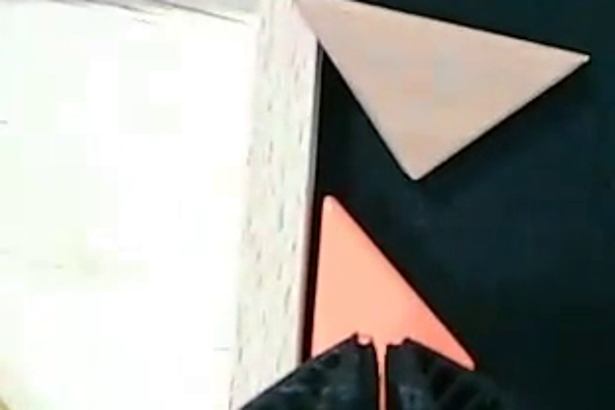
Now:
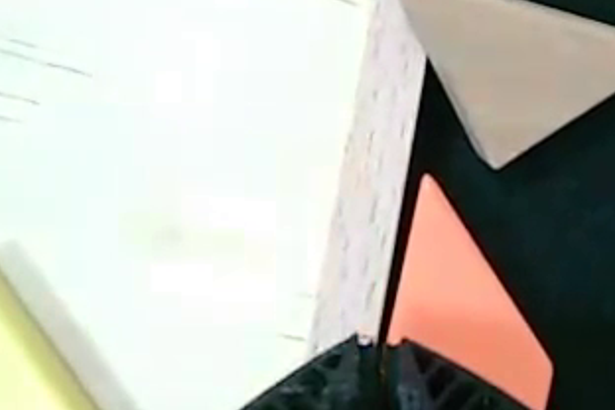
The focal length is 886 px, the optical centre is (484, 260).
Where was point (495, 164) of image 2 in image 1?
[414, 174]
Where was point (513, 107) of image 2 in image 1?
[432, 124]
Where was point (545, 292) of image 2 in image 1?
[473, 300]
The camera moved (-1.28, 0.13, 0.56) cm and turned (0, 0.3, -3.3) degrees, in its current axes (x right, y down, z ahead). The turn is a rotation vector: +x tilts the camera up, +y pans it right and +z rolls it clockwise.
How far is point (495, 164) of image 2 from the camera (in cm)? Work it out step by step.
Same point in image 1: (414, 174)
Lens distortion: small
With the camera's turn undone = (414, 174) rotated by (0, -0.3, 3.3) degrees = (414, 170)
Shift in x = 414 − 495 = -81 px
Pixels from centre = 414 − 484 = -70 px
Depth = (focal length × move right − pixels from centre × move ahead) ÷ shift = (886 × (-1.28) − (-70) × 0.56) ÷ (-81) = (-1134.08 − (-39.2)) ÷ (-81) = -1094.88 ÷ (-81) = 13.5 cm
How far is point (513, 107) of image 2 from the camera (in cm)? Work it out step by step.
Same point in image 1: (432, 124)
Lens distortion: small
With the camera's turn undone = (432, 124) rotated by (0, -0.3, 3.3) degrees = (435, 121)
Shift in x = 435 − 513 = -78 px
Pixels from centre = 435 − 484 = -49 px
Depth = (focal length × move right − pixels from centre × move ahead) ÷ shift = (886 × (-1.28) − (-49) × 0.56) ÷ (-78) = (-1134.08 − (-27.44)) ÷ (-78) = -1106.64 ÷ (-78) = 14.2 cm
